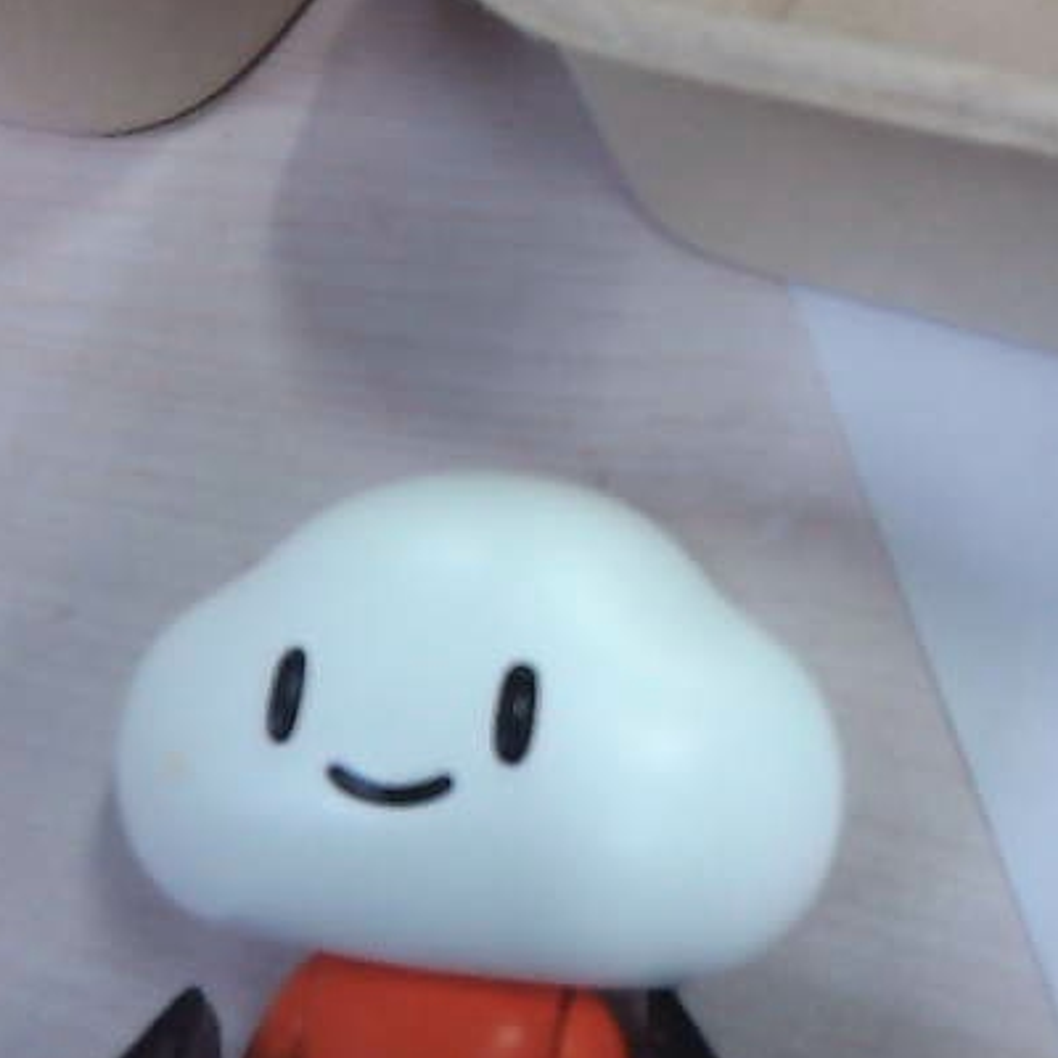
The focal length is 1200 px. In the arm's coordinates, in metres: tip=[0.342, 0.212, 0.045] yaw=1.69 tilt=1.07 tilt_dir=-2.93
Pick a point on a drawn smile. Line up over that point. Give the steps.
Drawn smile: pixel (390, 792)
Going straight down, the gripper lands at: (437, 1003)
Offset right in the picture ≈ 0.001 m
Offset up in the picture ≈ 0.011 m
Picture right, in the arm's axes = (cos(yaw), sin(yaw)) = (cos(1.69), sin(1.69)) = (-0.119, 0.993)
Picture up, in the arm's axes = (-sin(yaw), cos(yaw)) = (-0.993, -0.119)
Move = offset right * picture right + offset up * picture up = 0.001 * (-0.119, 0.993) + 0.011 * (-0.993, -0.119) = (-0.011, 0.000) m
Target = tip + move = (0.342, 0.212) + (-0.011, 0.000) = (0.331, 0.212) m
Length of the move = sqrt((-0.011)^2 + 0.000^2) = 0.011 m
Already lined up (within 0.02 m)? 0.011 < 0.02, so yes
